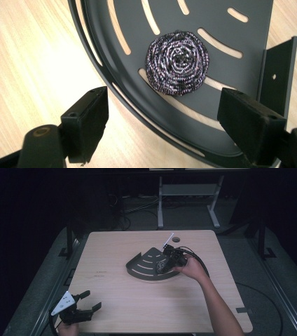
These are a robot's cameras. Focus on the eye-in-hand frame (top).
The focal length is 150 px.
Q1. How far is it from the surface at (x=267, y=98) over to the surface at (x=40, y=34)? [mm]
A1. Estimated: 263 millimetres.

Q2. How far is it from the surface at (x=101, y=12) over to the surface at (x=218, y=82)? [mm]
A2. Estimated: 156 millimetres.

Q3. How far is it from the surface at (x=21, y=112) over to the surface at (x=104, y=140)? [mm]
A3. Estimated: 107 millimetres.

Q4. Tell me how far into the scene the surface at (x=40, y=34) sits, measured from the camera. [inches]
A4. 7.3 inches, roughly.

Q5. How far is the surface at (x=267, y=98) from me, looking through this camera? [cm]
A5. Close to 15.0 centimetres.

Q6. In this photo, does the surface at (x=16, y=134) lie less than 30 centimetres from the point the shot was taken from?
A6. yep

